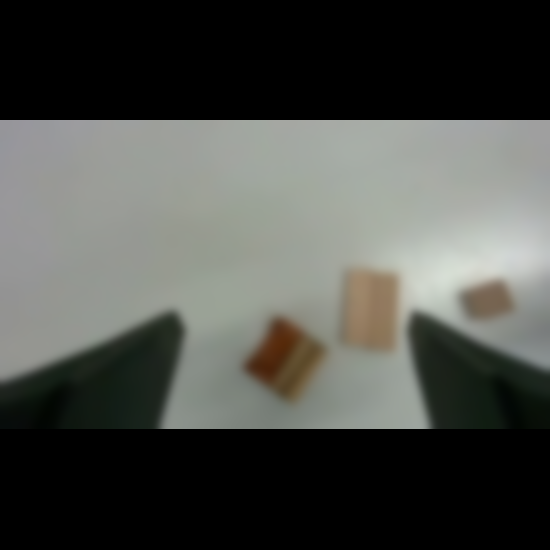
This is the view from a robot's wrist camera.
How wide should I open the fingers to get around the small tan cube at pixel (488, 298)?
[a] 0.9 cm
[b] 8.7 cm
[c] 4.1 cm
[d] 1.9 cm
[c] 4.1 cm
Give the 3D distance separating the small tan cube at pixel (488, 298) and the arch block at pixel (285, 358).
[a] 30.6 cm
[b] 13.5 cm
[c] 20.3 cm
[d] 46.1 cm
[c] 20.3 cm
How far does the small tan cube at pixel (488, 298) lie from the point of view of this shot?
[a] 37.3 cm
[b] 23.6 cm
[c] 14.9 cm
[a] 37.3 cm
